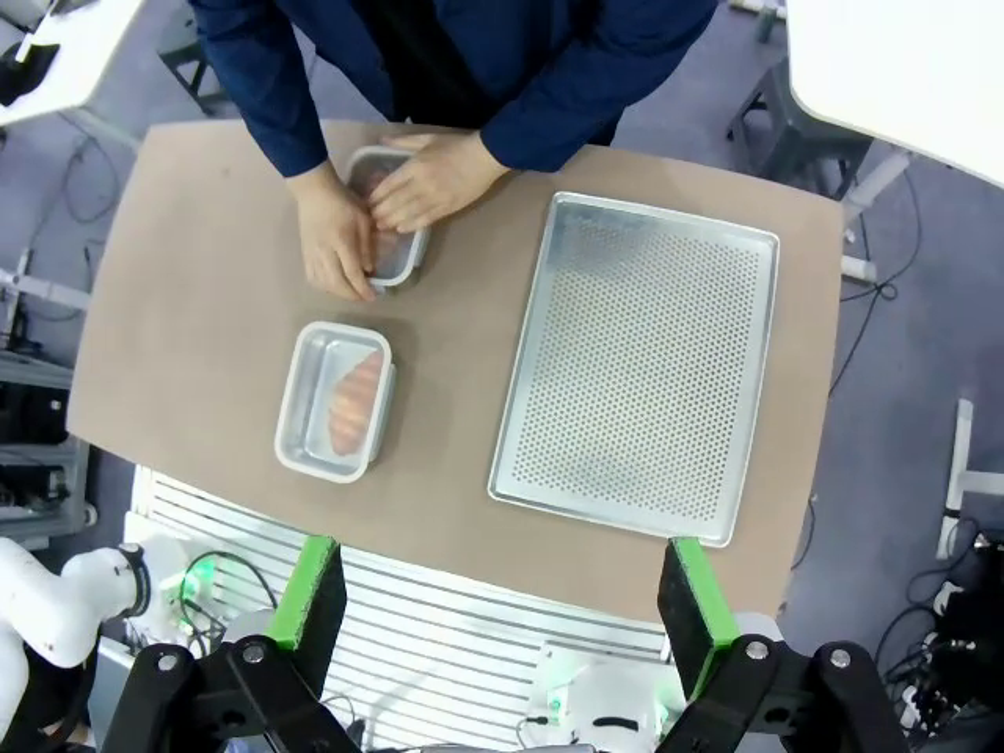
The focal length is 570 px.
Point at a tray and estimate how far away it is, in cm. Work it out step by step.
Position in the image: (634, 363)
Edges: (607, 524), (674, 211)
Size in pixels = √((674 − 607)² + (524 − 211)²) = 320 px
Real size ≈ 40.9 cm
Distance = focal length × real size ÷ size in pixels = 570 × 40.9 ÷ 320 = 72.9 cm
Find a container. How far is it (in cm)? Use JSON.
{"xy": [336, 399], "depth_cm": 69.7}
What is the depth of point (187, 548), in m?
0.91
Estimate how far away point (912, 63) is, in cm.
66.6
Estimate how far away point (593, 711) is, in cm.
66.0
